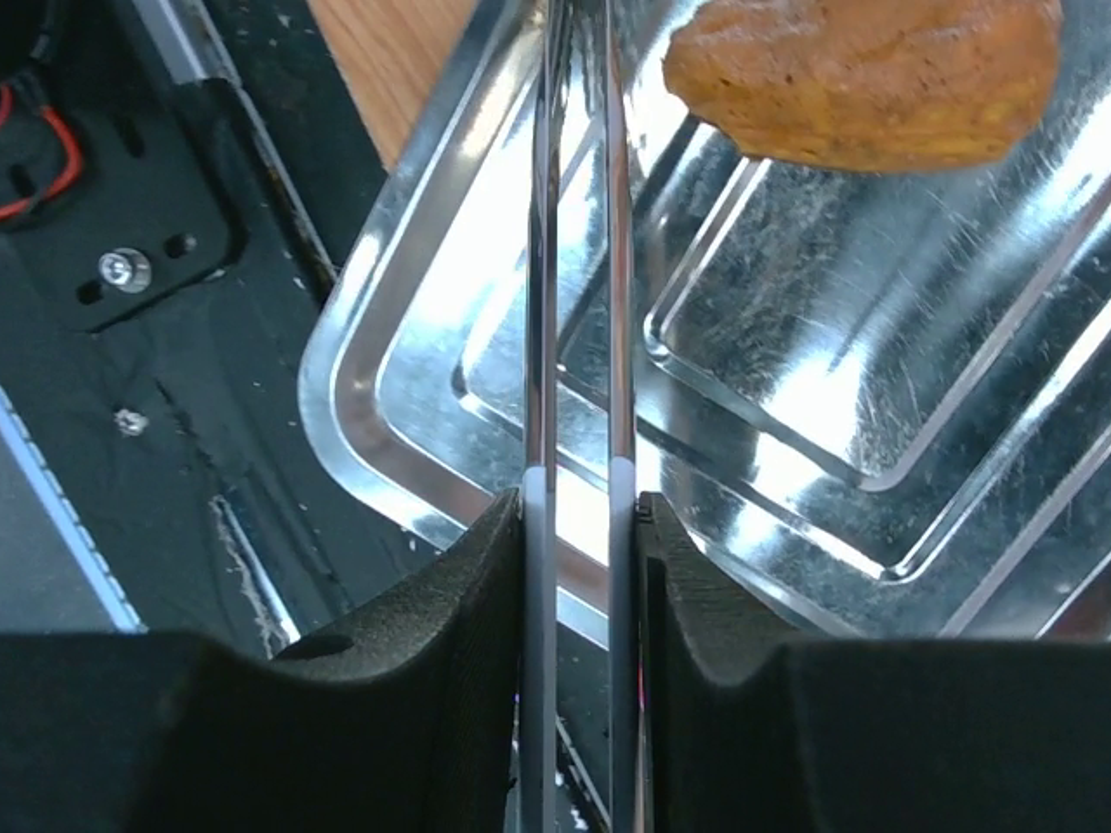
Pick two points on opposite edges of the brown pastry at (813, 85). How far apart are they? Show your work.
Actual size ≈ 9.6 cm
Edge pixels: (667, 85), (1052, 85)
Size in the image = 1052 - 667 = 385 px
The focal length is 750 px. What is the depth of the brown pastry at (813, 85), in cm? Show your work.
Depth = focal length * actual size / size in the image = 750 * 9.6 / 385 = 18.7 cm
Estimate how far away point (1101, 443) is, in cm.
21.3
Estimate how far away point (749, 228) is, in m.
0.212
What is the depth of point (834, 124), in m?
0.189
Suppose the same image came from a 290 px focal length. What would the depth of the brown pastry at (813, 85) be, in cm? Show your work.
Depth = focal length * actual size / size in the image = 290 * 9.6 / 385 = 7.2 cm
